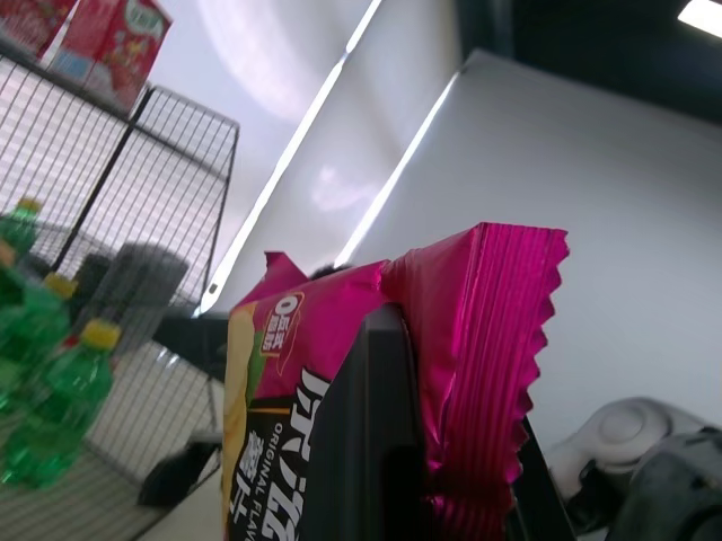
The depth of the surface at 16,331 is 42 centimetres.
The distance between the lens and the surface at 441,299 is 7 centimetres.
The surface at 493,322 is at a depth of 7 centimetres.
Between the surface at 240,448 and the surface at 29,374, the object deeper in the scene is the surface at 29,374.
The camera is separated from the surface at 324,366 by 12 centimetres.
